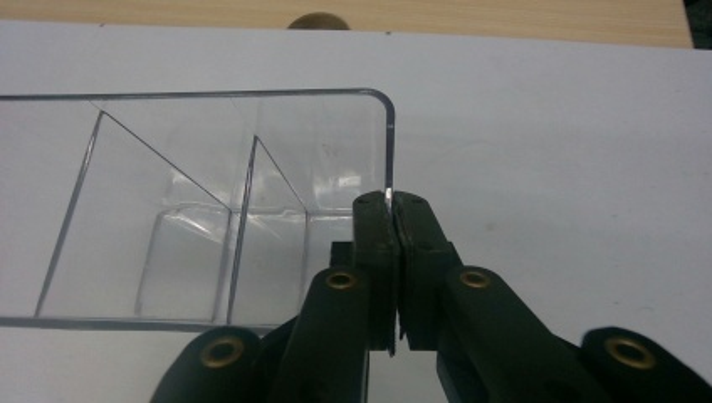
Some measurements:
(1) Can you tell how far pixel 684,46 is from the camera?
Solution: 23.3 cm
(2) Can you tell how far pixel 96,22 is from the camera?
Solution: 28.0 cm
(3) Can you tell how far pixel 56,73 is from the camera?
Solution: 24.1 cm
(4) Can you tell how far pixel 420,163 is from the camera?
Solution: 19.7 cm
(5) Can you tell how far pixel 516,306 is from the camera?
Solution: 6.5 cm
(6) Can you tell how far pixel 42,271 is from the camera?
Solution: 19.4 cm
